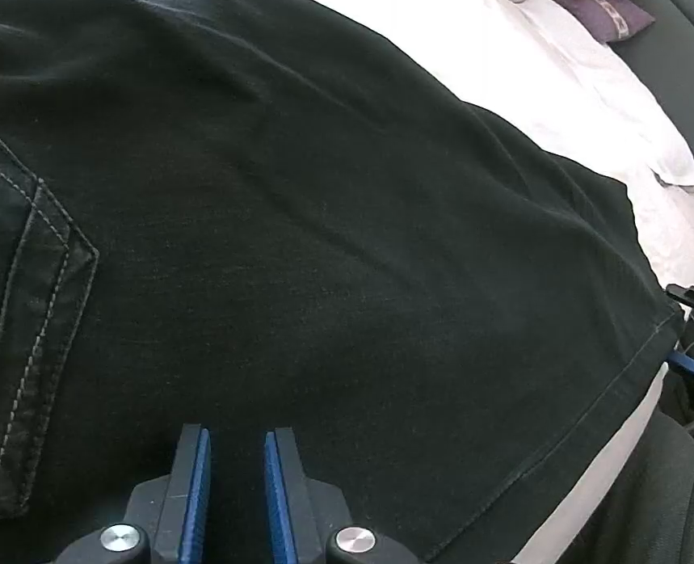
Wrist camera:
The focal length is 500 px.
Operator: What's the distance to the spot at (207,113) from the camera position?
Robot: approximately 157 mm
Operator: Let me know the depth of the spot at (372,560).
Robot: approximately 73 mm
Operator: closer one? the spot at (8,155) / the spot at (192,103)
Robot: the spot at (8,155)
Operator: distance the spot at (192,103) and the spot at (8,155)
Robot: approximately 64 mm
Operator: The spot at (75,221) is how far from the camera?
Robot: approximately 118 mm
